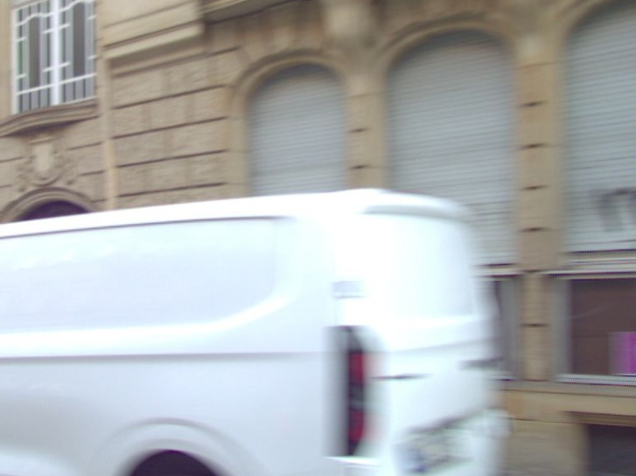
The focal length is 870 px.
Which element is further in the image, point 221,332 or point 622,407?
point 622,407

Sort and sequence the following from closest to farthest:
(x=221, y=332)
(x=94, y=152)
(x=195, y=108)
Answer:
(x=221, y=332), (x=195, y=108), (x=94, y=152)

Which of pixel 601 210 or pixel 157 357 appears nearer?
pixel 157 357

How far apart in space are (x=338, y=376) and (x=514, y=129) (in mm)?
4445

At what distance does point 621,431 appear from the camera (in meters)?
6.92

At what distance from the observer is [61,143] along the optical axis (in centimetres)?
976

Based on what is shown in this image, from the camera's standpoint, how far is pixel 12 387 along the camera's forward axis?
4.29 m

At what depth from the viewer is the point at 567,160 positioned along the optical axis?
7308mm

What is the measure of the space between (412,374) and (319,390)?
42cm

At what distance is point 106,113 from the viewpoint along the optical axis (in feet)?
30.5

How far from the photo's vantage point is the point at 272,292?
12.4 ft

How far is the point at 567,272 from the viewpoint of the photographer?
726cm

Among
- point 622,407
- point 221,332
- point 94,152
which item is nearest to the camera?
point 221,332

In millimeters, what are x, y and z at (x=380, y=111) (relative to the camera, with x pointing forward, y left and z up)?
(7959, -485, 1054)

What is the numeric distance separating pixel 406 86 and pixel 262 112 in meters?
1.41

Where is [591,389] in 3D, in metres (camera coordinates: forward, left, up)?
(6.75, -1.86, -1.05)

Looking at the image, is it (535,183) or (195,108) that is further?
(195,108)

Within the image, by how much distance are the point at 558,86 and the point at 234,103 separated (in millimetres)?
2880

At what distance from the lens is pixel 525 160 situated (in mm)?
7406

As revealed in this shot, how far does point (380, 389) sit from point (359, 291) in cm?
39

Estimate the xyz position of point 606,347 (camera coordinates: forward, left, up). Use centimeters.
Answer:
(698, -201, -78)

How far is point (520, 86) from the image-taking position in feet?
24.9

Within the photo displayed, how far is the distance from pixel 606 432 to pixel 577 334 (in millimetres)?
719
